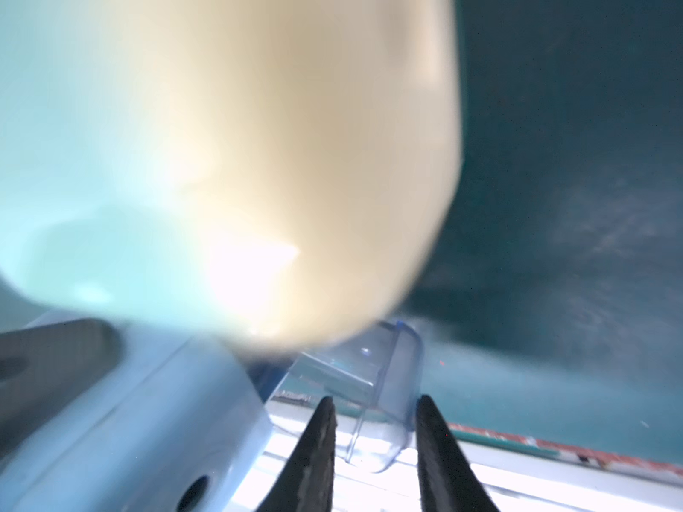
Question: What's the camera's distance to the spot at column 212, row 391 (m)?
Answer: about 0.083 meters

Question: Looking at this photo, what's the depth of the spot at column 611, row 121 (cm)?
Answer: about 6.5 centimeters

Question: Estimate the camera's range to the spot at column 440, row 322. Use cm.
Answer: about 11.0 centimeters

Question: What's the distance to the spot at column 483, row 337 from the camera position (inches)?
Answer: about 4.1 inches

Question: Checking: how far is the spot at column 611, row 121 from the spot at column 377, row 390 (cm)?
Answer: about 9.6 centimeters

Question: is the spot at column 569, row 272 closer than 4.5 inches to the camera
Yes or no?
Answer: yes

